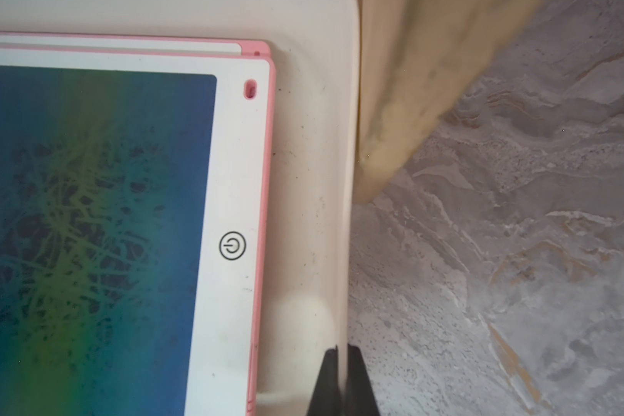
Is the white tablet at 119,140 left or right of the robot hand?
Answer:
I'm going with left.
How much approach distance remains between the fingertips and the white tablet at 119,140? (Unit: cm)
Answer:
I'd say 6 cm.
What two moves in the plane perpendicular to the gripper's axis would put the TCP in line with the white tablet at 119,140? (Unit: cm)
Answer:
Move 10 cm to the left and 6 cm up.
